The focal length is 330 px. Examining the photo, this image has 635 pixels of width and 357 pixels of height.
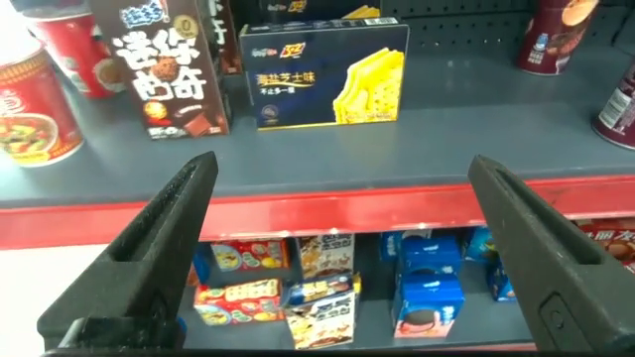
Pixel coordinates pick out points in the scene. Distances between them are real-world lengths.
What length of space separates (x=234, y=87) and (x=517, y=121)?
34.4 centimetres

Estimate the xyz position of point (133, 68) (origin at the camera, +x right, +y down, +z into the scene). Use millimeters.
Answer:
(-166, -104, 299)

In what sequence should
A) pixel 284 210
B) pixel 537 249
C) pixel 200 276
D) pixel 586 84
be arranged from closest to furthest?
pixel 537 249
pixel 284 210
pixel 586 84
pixel 200 276

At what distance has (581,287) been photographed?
0.231ft

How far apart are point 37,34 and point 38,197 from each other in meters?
0.205

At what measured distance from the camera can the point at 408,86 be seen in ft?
1.408

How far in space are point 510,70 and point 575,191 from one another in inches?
8.93

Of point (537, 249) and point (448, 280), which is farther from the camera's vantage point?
point (448, 280)

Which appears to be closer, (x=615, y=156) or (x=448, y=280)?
(x=615, y=156)

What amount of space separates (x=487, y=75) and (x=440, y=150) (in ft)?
0.644

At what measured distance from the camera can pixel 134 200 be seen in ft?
0.974

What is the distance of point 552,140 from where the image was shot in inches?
13.37

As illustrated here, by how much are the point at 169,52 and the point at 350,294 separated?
0.386 m

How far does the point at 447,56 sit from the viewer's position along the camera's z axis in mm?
497

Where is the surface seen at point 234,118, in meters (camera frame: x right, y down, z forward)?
(-0.093, -0.074, 0.379)

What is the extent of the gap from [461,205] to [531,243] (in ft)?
0.731

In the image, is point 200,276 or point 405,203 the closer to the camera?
point 405,203

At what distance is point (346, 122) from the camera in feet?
1.197

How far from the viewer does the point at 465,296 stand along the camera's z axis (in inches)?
25.19

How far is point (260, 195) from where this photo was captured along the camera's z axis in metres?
0.298

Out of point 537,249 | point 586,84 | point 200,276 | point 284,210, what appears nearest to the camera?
point 537,249

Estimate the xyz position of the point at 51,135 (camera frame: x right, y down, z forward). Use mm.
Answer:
(-257, -46, 319)

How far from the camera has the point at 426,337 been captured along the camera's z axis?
57.8 centimetres
